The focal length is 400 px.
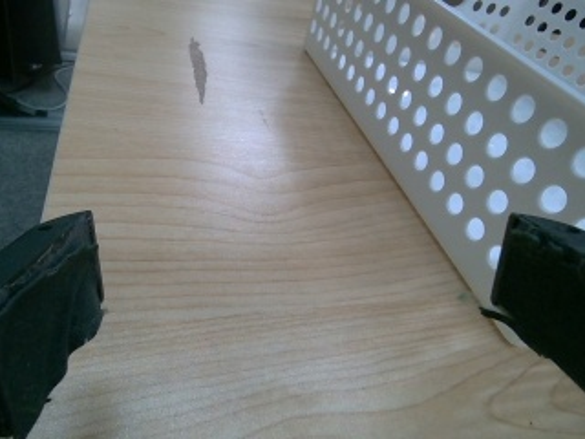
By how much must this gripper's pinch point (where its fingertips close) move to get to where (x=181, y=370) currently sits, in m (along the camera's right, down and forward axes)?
(-0.034, 0.045, 0.008)

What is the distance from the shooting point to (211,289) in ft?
0.469

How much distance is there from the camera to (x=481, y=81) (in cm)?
17.6

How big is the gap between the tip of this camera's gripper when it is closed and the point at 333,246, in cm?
7.0

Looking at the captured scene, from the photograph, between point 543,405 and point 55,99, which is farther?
point 55,99

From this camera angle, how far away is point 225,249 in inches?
6.23

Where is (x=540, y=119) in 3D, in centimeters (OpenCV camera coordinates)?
(9.1, -3.7, 15.4)

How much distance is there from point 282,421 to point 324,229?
88 mm

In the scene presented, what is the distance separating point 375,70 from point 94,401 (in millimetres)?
220

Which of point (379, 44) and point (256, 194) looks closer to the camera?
point (256, 194)

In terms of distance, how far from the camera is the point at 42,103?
117.4cm

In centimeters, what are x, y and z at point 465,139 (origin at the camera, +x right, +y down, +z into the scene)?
(7.6, -3.5, 18.4)

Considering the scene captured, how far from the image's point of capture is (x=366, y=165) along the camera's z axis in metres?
0.233

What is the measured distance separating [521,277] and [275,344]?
79mm

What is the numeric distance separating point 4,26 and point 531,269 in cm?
135.2

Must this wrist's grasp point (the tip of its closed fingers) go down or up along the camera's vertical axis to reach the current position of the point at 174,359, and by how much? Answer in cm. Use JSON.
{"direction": "down", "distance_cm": 4.2}

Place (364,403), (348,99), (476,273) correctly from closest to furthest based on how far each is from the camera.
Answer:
(364,403) → (476,273) → (348,99)

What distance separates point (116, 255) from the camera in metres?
0.140

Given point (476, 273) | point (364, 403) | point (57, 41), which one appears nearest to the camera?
point (364, 403)

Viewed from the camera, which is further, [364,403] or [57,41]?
[57,41]

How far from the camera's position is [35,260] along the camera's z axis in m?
0.062

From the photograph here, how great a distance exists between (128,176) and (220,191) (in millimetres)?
41

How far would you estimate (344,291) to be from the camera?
0.531 feet

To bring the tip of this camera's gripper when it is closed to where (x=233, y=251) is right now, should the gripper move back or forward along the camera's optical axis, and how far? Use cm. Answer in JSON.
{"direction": "forward", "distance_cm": 4.7}

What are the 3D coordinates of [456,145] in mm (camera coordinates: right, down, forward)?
(74, -34, 189)

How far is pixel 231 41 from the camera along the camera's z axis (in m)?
0.304

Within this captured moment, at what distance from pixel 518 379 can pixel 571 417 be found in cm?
1.9
